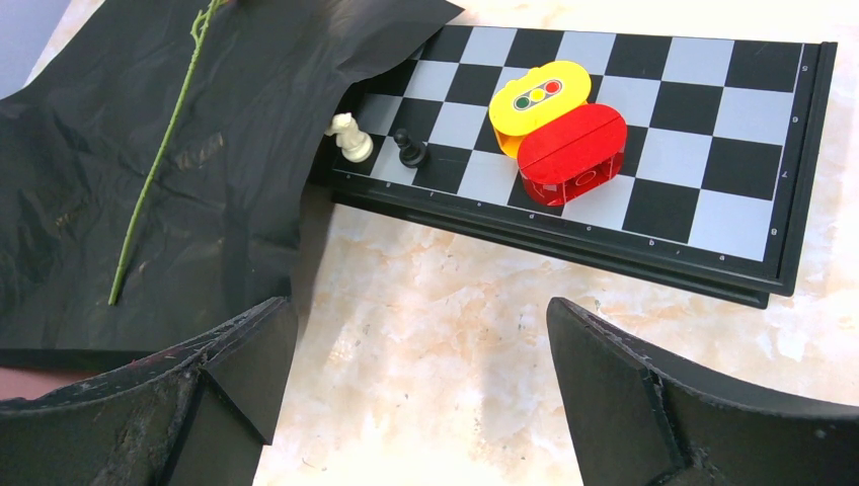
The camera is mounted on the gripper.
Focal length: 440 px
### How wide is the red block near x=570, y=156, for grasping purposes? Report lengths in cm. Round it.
6

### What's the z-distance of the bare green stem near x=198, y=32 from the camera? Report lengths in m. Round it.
0.50

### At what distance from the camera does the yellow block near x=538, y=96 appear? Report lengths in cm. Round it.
27

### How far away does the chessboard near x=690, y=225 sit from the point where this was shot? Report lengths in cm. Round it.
25

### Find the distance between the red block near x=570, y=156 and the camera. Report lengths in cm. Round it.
25

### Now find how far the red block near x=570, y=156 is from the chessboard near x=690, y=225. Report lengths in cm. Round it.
8

